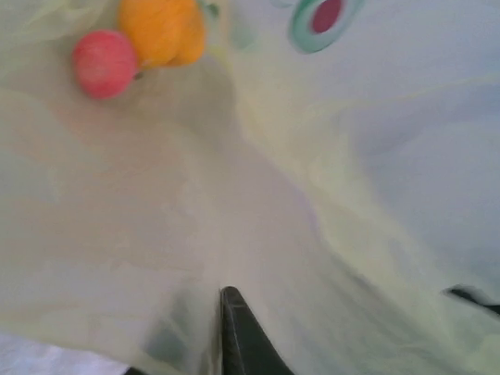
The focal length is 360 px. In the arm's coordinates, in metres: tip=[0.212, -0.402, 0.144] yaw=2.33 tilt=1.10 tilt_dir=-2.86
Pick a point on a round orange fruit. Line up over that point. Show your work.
Round orange fruit: pixel (162, 23)
Spot straight below the gripper: (33, 327)
Offset right in the picture ≈ 0.032 m
Offset up in the picture ≈ 0.195 m
Picture right, in the arm's axes = (cos(yaw), sin(yaw)) = (cos(2.33), sin(2.33)) = (-0.688, 0.725)
Picture up, in the arm's axes = (-sin(yaw), cos(yaw)) = (-0.725, -0.688)
Move = offset right · picture right + offset up · picture up = 0.032 · (-0.688, 0.725) + 0.195 · (-0.725, -0.688) = (-0.163, -0.111) m
Goal = tip + move = (0.212, -0.402) + (-0.163, -0.111) = (0.049, -0.513) m
Length of the move = √((-0.163)² + (-0.111)²) = 0.197 m
Lined up to begin with (within 0.02 m)? 0.197 ≥ 0.02, so no
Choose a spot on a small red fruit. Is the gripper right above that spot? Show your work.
Small red fruit: pixel (104, 62)
Spot straight below the gripper: (33, 327)
Offset right in the picture ≈ 0.002 m
Offset up in the picture ≈ 0.154 m
Picture right, in the arm's axes = (cos(yaw), sin(yaw)) = (cos(2.33), sin(2.33)) = (-0.688, 0.725)
Picture up, in the arm's axes = (-sin(yaw), cos(yaw)) = (-0.725, -0.688)
Move = offset right · picture right + offset up · picture up = 0.002 · (-0.688, 0.725) + 0.154 · (-0.725, -0.688) = (-0.113, -0.105) m
Goal = tip + move = (0.212, -0.402) + (-0.113, -0.105) = (0.099, -0.507) m
Length of the move = √((-0.113)² + (-0.105)²) = 0.154 m
Lined up (within 0.02 m)? 0.154 ≥ 0.02, so no
